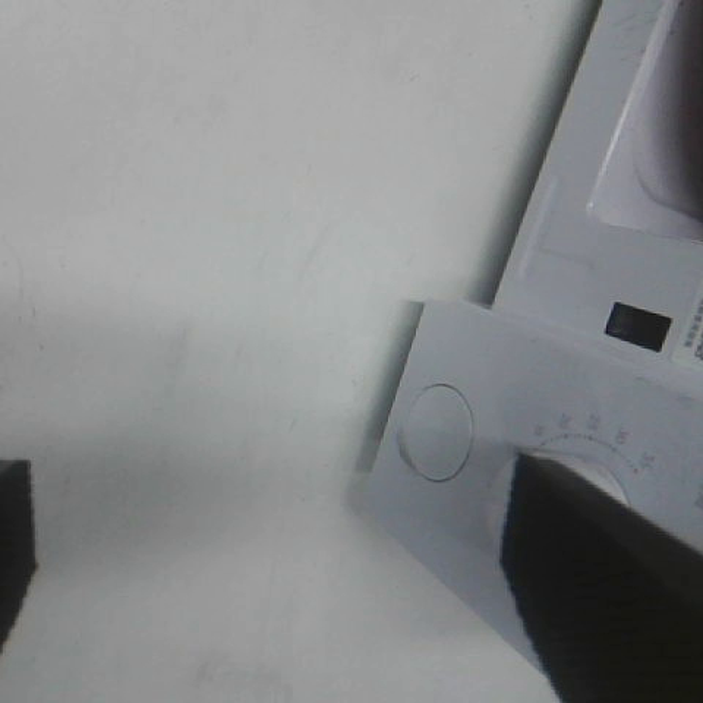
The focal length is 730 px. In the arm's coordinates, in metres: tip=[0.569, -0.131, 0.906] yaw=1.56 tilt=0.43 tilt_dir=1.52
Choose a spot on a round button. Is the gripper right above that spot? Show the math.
Round button: pixel (438, 431)
Where the gripper would land: (77, 264)
Error right in the image ≈ 0.121 m
Error up in the image ≈ -0.067 m
Image right, in the arm's axes = (cos(yaw), sin(yaw)) = (cos(1.56), sin(1.56)) = (0.011, 1.000)
Image up, in the arm's axes = (-sin(yaw), cos(yaw)) = (-1.000, 0.011)
Move = error right × image right + error up × image up = 0.121 × (0.011, 1.000) + (-0.067) × (-1.000, 0.011) = (0.068, 0.120) m
Goal = tip + move = (0.569, -0.131) + (0.068, 0.120) = (0.637, -0.011) m
Distance to move = √(0.068² + 0.120²) = 0.138 m
Lined up (within 0.02 m)? 0.138 ≥ 0.02, so no
